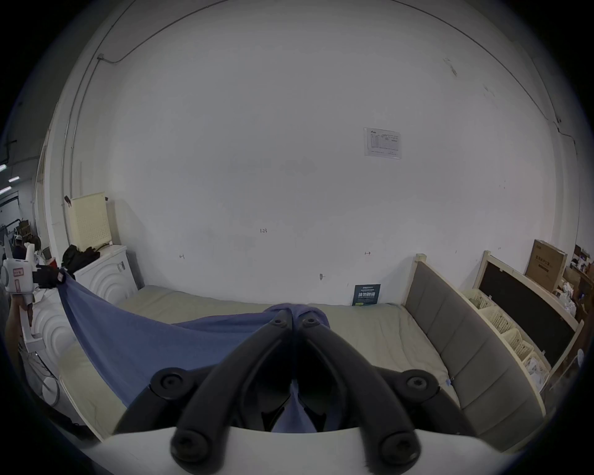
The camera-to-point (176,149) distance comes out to 87.7 cm.
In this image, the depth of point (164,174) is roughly 92.9 cm.
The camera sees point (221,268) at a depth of 106.8 cm.
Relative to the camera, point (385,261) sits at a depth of 97.7 cm.
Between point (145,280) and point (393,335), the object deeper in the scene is point (145,280).
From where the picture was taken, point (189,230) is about 101.8 cm away.
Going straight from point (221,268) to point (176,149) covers 85.4 cm.
